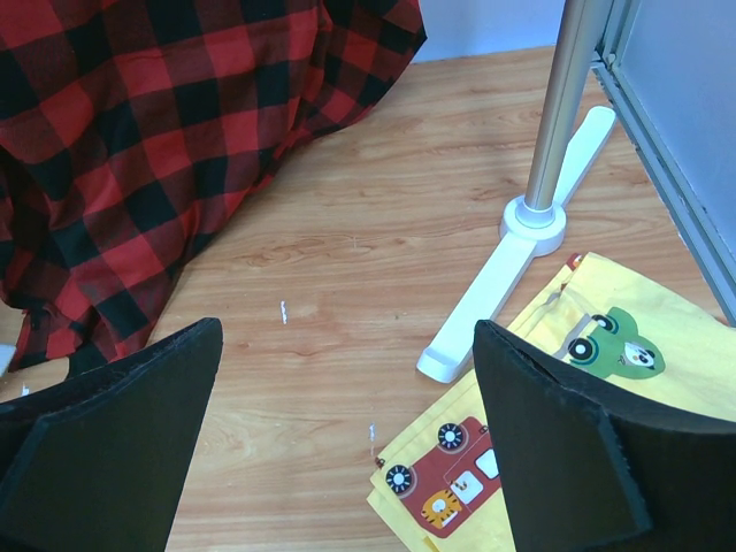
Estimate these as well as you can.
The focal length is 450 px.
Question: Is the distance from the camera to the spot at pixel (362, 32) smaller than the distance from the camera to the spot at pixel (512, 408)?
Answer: No.

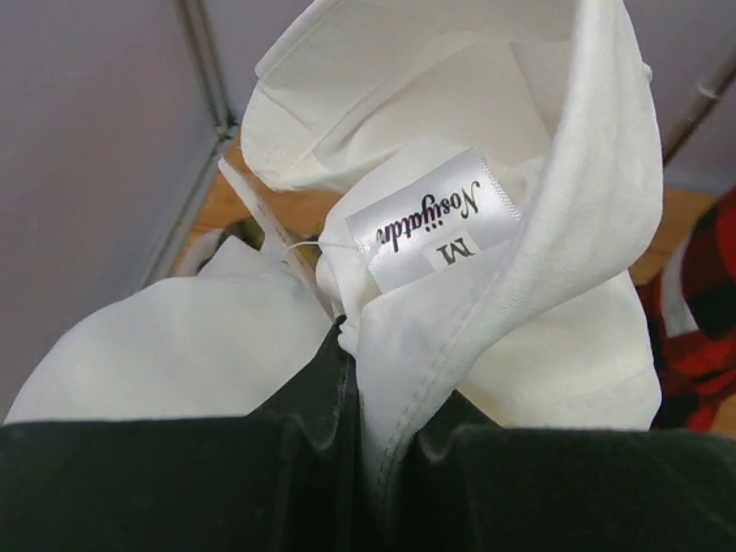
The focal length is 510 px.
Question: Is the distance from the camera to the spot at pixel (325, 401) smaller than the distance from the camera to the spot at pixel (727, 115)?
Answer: Yes.

